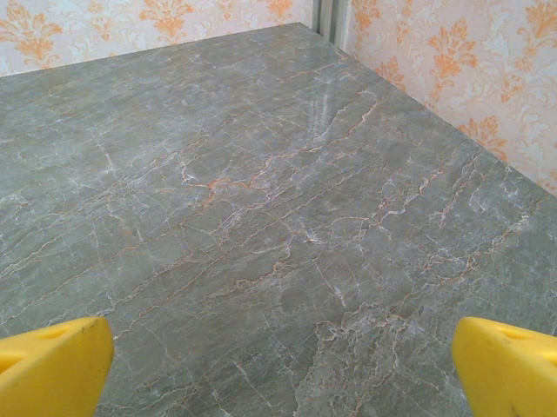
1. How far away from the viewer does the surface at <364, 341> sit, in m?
0.16
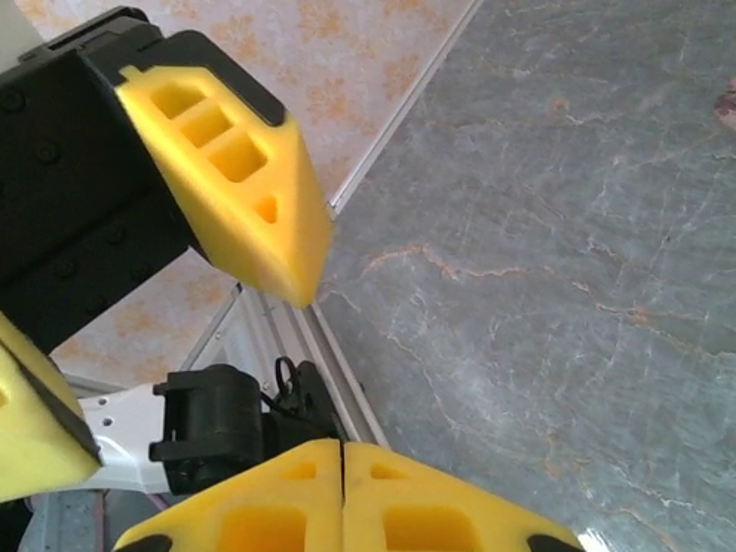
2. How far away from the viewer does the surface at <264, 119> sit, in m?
0.12
